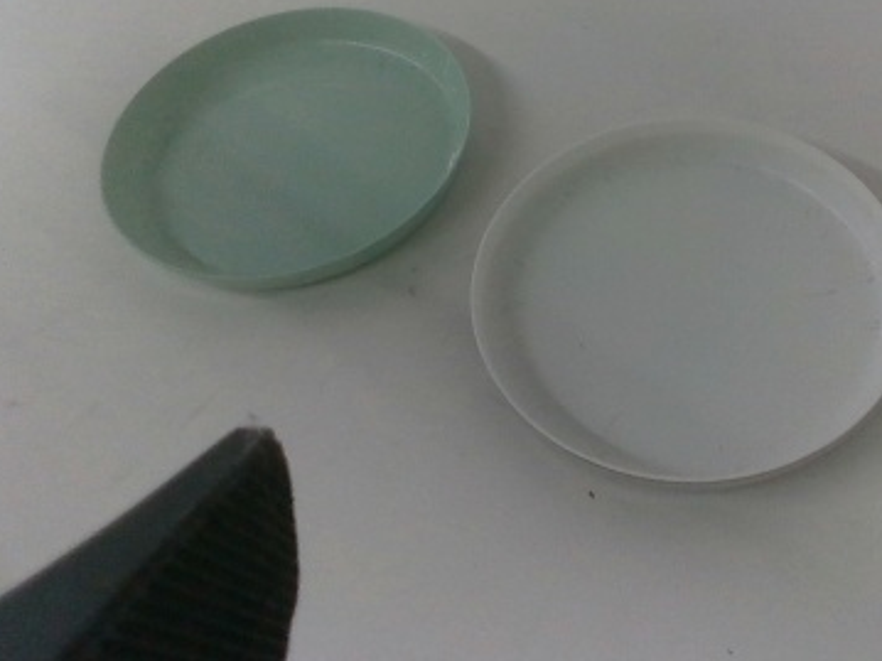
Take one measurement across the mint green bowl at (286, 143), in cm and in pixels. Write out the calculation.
Actual size ≈ 18.7 cm
Edge pixels: (108, 210), (465, 91)
Size in the image = √((465 − 108)² + (210 − 91)²) = 376 px
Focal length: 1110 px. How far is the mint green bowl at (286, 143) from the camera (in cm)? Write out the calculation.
Depth = focal length × actual size ÷ size in the image = 1110 × 18.7 ÷ 376 = 55.2 cm
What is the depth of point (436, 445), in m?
0.461
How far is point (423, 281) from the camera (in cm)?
51.9
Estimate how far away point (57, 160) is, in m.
0.594
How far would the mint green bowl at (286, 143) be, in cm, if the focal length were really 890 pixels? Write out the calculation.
Depth = focal length × actual size ÷ size in the image = 890 × 18.7 ÷ 376 = 44.3 cm
